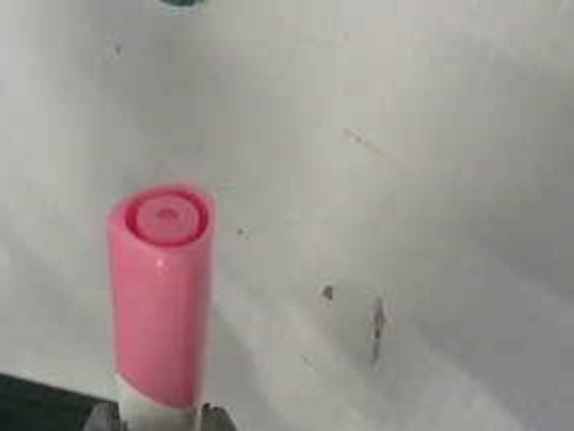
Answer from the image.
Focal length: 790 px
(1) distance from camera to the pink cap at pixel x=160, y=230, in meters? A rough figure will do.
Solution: 0.08 meters
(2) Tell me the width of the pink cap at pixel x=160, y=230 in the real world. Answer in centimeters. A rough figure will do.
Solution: 1 centimeter
